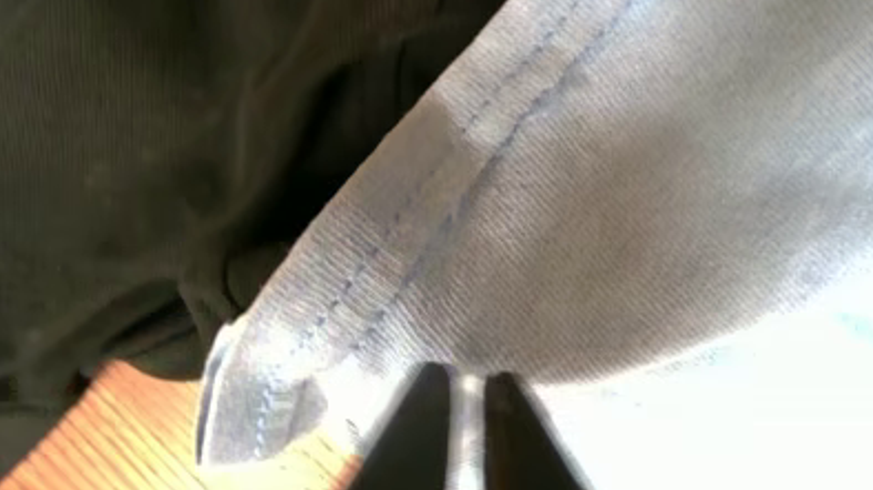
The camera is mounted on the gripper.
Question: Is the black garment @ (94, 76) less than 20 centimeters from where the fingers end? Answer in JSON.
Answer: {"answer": true}

